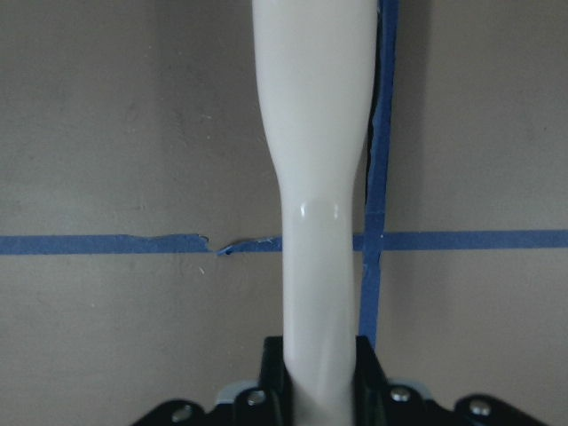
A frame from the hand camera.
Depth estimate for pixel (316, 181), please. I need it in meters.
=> Close to 0.134 m.
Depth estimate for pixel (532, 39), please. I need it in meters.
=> Close to 0.183 m.
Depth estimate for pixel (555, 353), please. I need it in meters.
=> Close to 0.231 m.
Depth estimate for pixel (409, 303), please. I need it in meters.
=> Close to 0.219 m.
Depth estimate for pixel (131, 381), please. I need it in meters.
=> Close to 0.228 m.
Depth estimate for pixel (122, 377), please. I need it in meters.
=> Close to 0.227 m.
